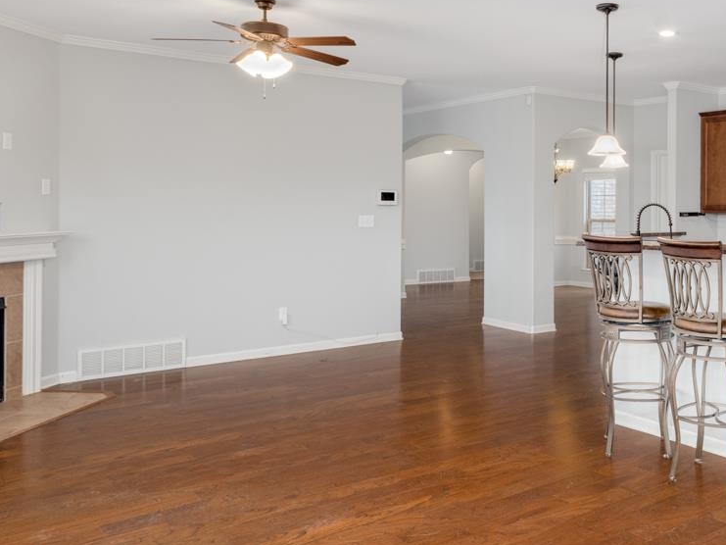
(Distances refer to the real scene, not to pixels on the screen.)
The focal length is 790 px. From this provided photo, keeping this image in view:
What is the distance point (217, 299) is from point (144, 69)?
1.94 metres

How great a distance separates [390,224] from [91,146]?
8.63 ft

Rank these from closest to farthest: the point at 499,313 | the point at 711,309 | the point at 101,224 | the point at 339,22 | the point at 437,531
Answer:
the point at 437,531 < the point at 711,309 < the point at 339,22 < the point at 101,224 < the point at 499,313

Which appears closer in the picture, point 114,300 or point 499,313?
point 114,300

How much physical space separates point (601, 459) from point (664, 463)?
333 mm

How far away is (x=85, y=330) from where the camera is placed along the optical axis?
21.8 ft

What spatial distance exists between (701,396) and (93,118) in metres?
4.88

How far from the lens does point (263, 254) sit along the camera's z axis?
7.24m

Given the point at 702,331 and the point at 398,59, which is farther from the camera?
the point at 398,59

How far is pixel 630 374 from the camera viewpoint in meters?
4.58

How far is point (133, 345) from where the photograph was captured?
22.3 feet

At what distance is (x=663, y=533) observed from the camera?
3.10m

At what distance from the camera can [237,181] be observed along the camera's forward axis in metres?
7.06

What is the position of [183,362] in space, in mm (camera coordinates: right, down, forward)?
(-1369, 704, 6989)

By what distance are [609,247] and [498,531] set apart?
158 centimetres

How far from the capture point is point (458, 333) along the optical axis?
8.21m

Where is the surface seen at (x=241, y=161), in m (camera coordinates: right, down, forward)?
(-0.97, -0.96, 7.06)

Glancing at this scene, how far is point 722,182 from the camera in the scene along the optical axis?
7131 millimetres

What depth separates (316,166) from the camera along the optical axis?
24.2 ft

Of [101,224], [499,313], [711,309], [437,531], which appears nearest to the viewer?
[437,531]

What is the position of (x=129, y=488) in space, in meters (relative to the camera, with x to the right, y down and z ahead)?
(-1.03, 1.00, 4.14)

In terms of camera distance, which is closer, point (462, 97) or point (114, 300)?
point (114, 300)

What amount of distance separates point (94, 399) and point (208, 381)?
77 cm
